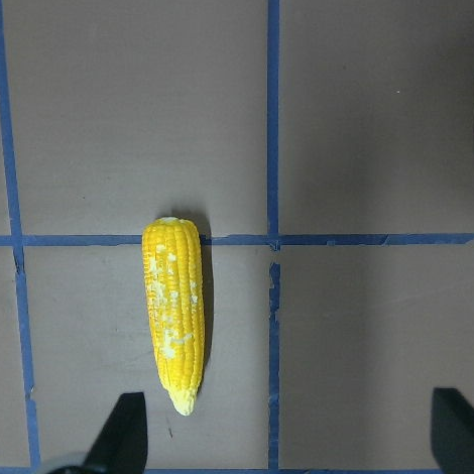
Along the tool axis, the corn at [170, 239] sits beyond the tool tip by 230mm.
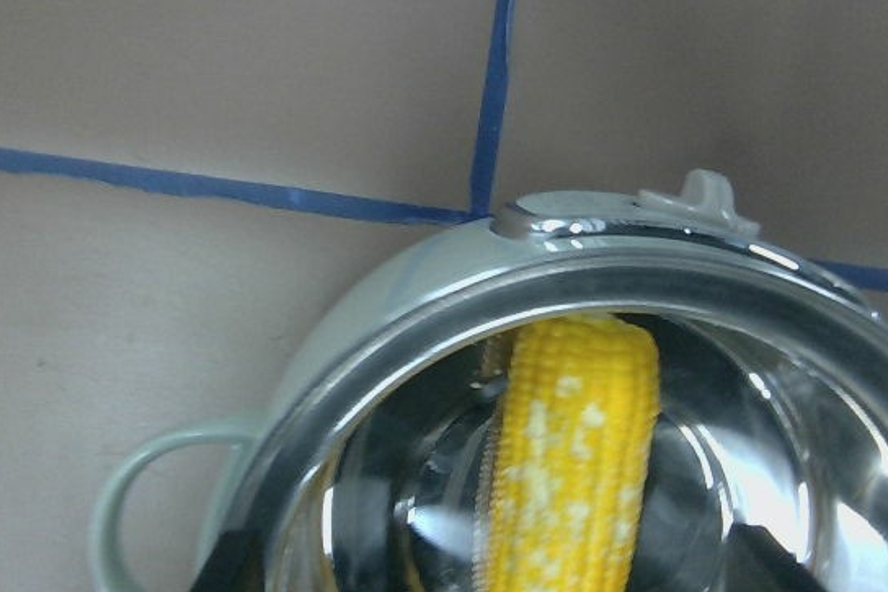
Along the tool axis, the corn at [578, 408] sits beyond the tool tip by 84mm.
